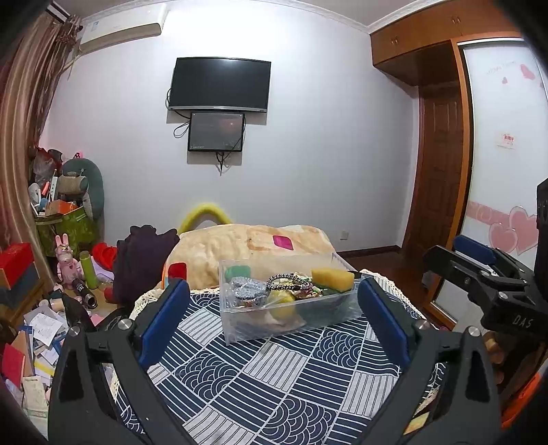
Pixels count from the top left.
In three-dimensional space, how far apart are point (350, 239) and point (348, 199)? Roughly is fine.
0.4 metres
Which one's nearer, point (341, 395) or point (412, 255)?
point (341, 395)
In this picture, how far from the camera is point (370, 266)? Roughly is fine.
1.9 metres
